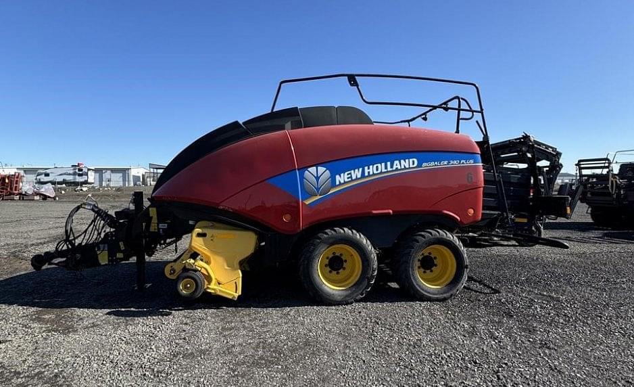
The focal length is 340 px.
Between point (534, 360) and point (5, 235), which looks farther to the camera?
point (5, 235)

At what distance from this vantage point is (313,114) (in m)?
4.23

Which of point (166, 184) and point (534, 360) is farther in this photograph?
point (166, 184)

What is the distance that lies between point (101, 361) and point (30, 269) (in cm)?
424

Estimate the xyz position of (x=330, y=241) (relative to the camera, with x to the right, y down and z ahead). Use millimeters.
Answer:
(159, 545, 3893)

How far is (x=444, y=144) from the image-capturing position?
4191 millimetres

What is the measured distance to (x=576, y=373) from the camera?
2.62 metres

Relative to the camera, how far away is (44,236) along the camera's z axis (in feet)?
29.6

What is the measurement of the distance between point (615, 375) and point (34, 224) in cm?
1465

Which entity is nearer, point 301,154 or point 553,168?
point 301,154

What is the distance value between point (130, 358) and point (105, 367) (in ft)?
0.58

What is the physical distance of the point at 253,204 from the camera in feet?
12.6

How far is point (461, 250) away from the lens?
4168 mm

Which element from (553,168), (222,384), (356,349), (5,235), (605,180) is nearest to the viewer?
(222,384)

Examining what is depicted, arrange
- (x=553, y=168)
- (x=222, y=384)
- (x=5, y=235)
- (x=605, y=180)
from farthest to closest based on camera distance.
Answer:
(x=605, y=180)
(x=5, y=235)
(x=553, y=168)
(x=222, y=384)

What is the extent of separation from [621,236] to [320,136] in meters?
10.2

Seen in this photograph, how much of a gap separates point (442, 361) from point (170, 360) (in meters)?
2.22

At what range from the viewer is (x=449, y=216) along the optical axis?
421cm

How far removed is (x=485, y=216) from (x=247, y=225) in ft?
11.8

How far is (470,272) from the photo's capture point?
5414mm

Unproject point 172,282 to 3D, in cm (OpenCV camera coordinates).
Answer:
(-206, 127, 485)

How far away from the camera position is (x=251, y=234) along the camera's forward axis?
13.0ft

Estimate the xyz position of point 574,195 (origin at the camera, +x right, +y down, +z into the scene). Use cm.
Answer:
(682, 4, 899)
